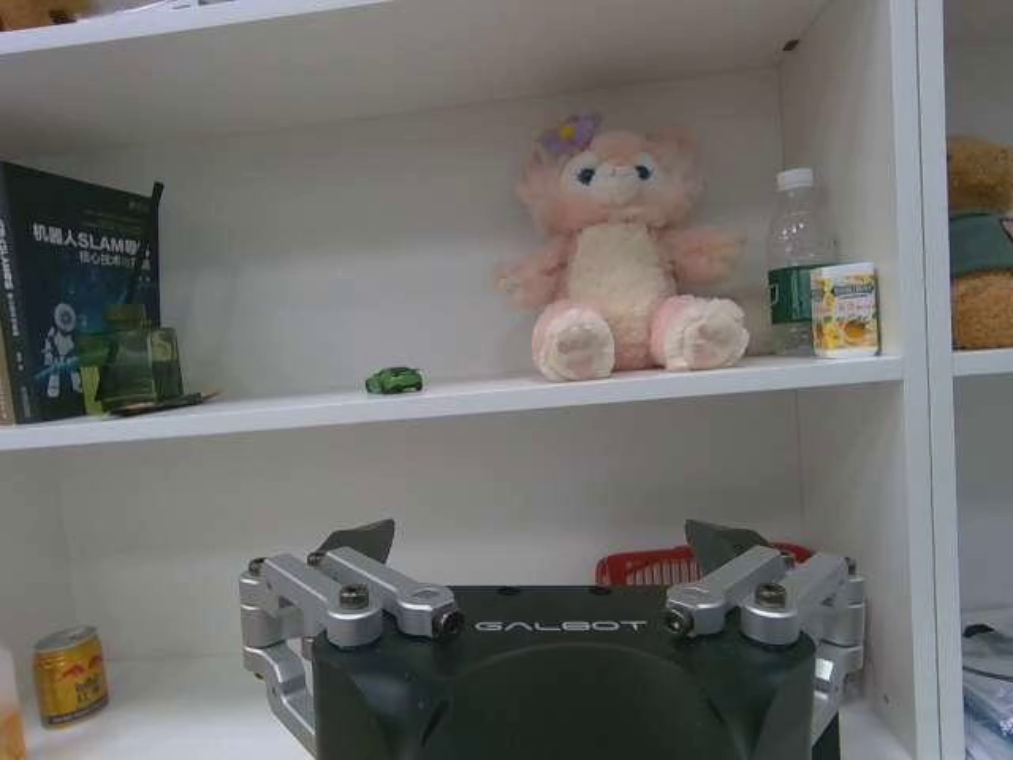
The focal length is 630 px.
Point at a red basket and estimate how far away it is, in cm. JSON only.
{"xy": [667, 566], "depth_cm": 75.1}
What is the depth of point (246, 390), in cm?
79.4
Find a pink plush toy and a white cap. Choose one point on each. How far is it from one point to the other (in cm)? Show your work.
Pink plush toy: at (610, 197), depth ~ 61.2 cm
White cap: at (796, 178), depth ~ 59.3 cm
Gap in the image plane ~ 17.7 cm
Depth gap = 61.2 - 59.3 = 1.9 cm
Total distance = sqrt(gap in the image plane**2 + depth gap**2) = sqrt(17.7**2 + 1.9**2) = 17.8 cm
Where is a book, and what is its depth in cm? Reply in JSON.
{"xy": [72, 236], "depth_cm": 67.2}
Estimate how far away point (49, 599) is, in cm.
80.8
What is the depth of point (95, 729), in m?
0.687
